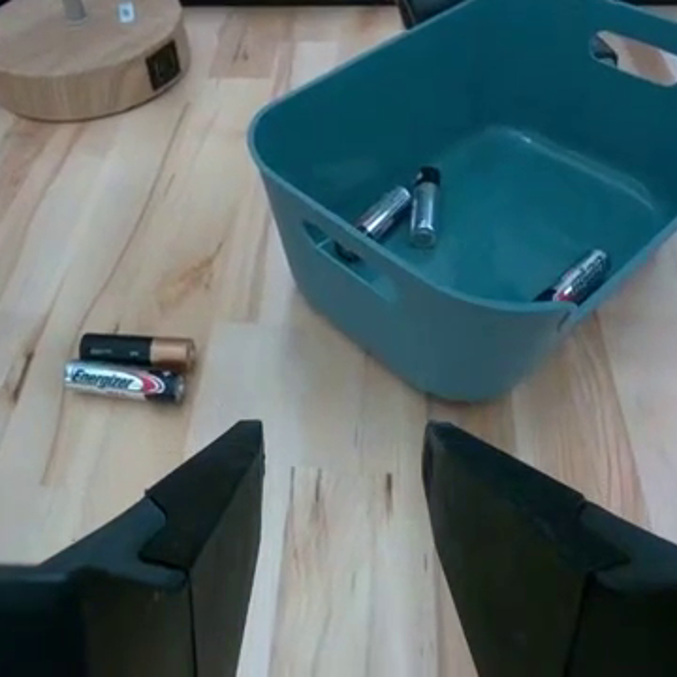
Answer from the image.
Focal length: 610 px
<question>Would a right-to-left scan of this photo reach the silver battery located at column 425, row 188 before the silver-and-black cylindrical battery located at column 91, row 377?</question>
<answer>Yes.</answer>
<question>Which of the black-and-copper battery located at column 576, row 281 or the silver-and-black cylindrical battery located at column 91, row 377 would come nearer the other if slid rightward in the camera's view?</question>
<answer>The silver-and-black cylindrical battery.</answer>
<question>If the black-and-copper battery located at column 576, row 281 were turned to face the silver battery located at column 425, row 188, would it be facing to the right or left in the photo?</question>
<answer>Left.</answer>
<question>Should someone push the Duracell battery located at column 125, row 348 leftward, as the camera sees it, to bring it within the gripper's reach?</question>
<answer>No.</answer>
